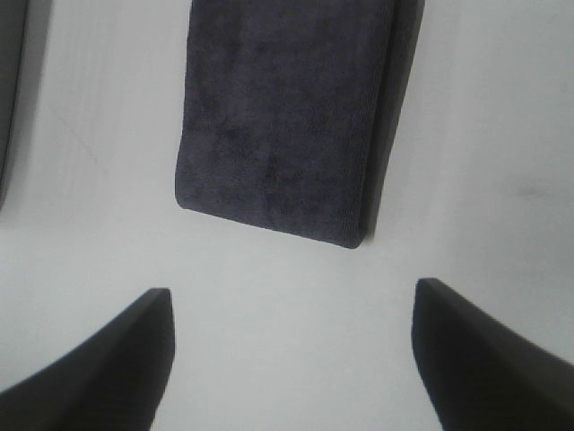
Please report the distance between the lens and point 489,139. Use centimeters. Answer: ~24.7 cm
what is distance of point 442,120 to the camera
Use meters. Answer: ~0.259 m
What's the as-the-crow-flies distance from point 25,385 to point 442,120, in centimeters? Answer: ~23.9 cm
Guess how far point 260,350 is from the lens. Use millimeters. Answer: ~309 mm
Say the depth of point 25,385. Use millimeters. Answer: ~75 mm
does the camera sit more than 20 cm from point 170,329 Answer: No
